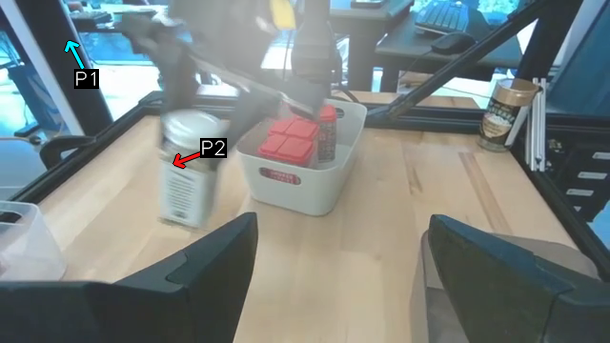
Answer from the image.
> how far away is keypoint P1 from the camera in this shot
~1.092 metres
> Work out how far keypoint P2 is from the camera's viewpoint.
~0.256 metres
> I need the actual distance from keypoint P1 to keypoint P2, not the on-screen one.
~1.211 metres
